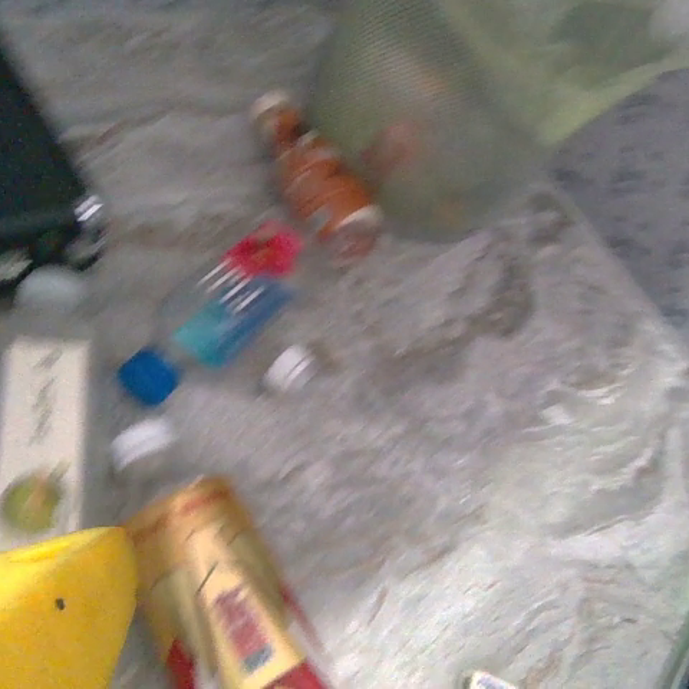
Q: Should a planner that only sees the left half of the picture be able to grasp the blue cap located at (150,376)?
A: Yes
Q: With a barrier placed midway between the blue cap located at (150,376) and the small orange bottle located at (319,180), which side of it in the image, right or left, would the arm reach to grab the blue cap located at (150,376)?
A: Left
